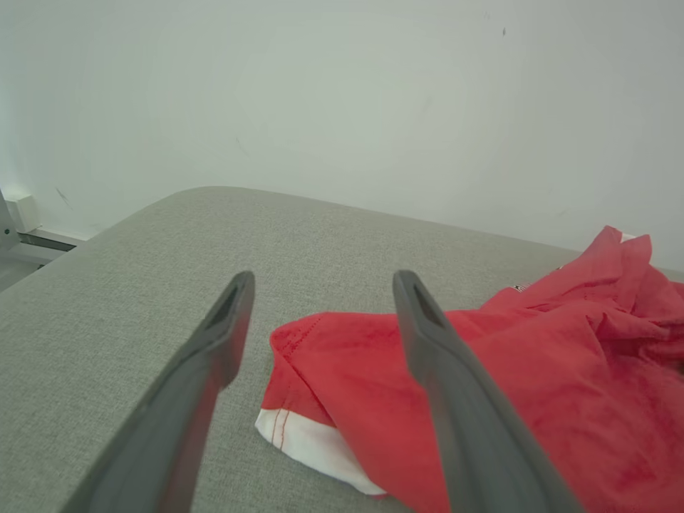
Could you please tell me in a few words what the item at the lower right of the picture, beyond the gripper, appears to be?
A red and white garment
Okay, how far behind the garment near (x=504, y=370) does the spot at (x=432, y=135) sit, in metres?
~0.40 m
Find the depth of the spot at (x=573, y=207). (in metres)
~0.60 m
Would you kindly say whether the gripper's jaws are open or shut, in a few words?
The jaws are open
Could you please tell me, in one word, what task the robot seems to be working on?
Folding
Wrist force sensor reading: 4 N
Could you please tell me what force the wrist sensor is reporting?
The wrist force sensor is reporting 4 N.
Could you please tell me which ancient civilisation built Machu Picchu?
Machu Picchu was built by the Inca civilisation.
